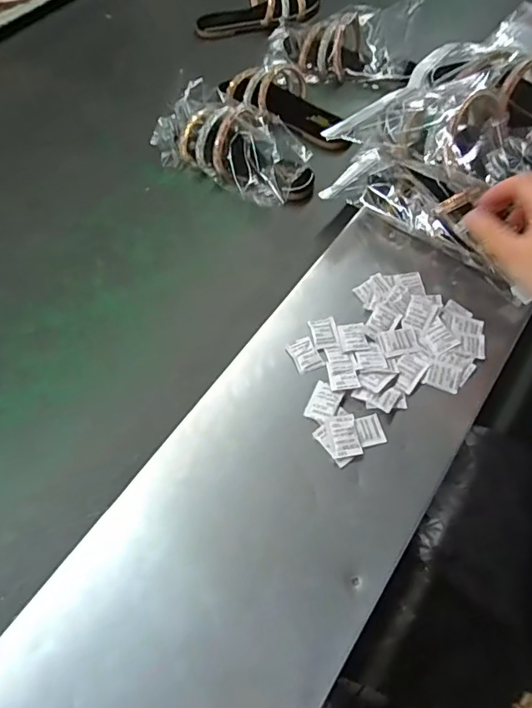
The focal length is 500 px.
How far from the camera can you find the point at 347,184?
0.64 m

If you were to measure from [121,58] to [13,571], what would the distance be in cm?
82.3

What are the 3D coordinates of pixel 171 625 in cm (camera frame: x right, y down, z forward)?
(-7.8, 22.4, 41.7)

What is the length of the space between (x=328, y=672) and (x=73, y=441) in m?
0.32

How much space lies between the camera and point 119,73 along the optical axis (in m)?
0.84

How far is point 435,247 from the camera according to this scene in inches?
24.14

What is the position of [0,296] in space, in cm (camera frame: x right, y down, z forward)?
(-33.5, -7.2, 63.7)

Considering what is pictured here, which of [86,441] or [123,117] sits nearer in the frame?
[86,441]

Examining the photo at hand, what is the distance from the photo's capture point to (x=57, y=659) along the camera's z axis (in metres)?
0.40

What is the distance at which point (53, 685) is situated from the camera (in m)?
0.39

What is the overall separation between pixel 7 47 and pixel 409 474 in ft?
3.17

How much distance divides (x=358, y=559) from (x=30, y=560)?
0.30m

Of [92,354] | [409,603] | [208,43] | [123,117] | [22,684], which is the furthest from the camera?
[409,603]

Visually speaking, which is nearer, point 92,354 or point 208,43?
point 92,354

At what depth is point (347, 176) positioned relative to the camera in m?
0.64

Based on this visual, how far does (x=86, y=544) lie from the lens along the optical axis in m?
0.44

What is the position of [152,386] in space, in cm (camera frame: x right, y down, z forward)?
(-12.3, 3.6, 54.4)

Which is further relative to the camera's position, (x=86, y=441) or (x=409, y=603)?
(x=409, y=603)

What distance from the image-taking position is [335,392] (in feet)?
1.67

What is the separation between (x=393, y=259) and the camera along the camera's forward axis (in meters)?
0.66

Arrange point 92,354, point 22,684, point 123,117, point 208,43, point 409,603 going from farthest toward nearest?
point 409,603 → point 208,43 → point 123,117 → point 92,354 → point 22,684

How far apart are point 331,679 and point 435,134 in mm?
510

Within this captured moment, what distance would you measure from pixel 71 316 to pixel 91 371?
94 mm
